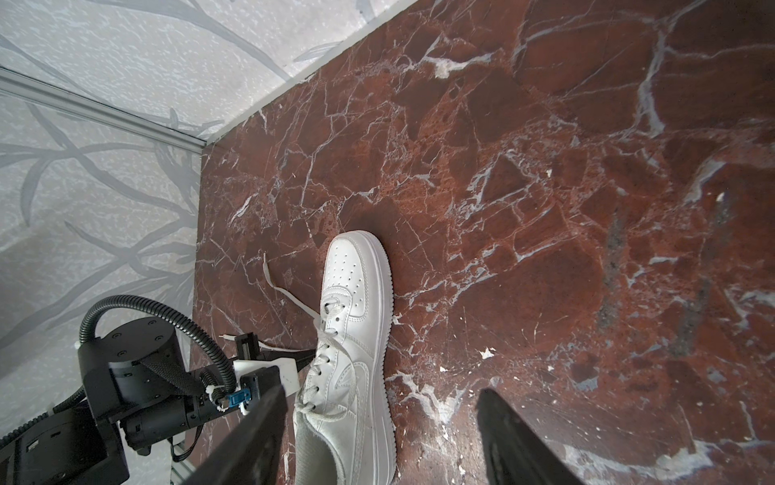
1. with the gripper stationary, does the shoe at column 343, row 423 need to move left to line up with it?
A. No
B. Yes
A. No
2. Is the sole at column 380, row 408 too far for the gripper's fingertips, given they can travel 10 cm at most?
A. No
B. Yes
B. Yes
